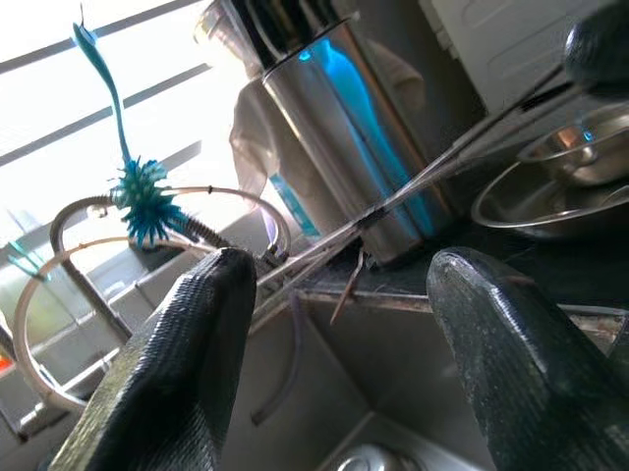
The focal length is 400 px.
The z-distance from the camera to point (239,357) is 9 cm.
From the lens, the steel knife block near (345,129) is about 40 cm away.
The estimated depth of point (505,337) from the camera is 7 cm.
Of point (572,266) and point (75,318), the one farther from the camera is point (75,318).
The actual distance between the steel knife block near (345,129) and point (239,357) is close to 34 cm.
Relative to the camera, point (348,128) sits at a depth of 40 cm.
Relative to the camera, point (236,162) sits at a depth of 56 cm.
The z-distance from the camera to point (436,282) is 10 cm.
